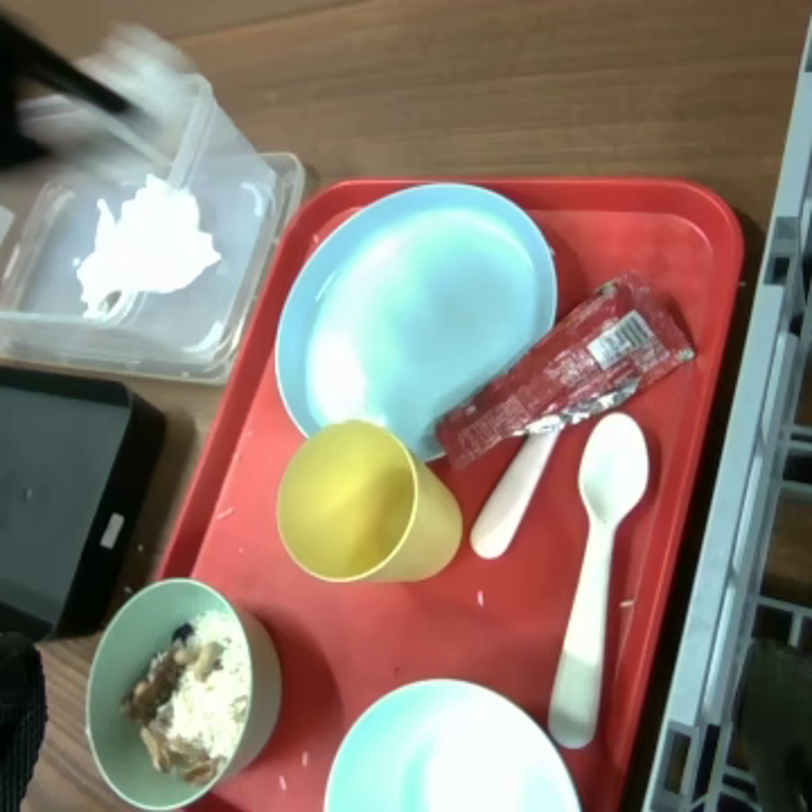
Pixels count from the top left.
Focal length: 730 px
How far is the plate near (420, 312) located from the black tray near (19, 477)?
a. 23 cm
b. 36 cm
b. 36 cm
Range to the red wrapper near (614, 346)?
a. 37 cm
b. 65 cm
a. 37 cm
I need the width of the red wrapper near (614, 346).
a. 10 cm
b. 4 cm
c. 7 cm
b. 4 cm
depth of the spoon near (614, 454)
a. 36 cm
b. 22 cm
a. 36 cm
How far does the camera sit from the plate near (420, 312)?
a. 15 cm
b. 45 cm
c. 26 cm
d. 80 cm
b. 45 cm
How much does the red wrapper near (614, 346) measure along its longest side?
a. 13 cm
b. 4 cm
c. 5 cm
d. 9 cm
a. 13 cm
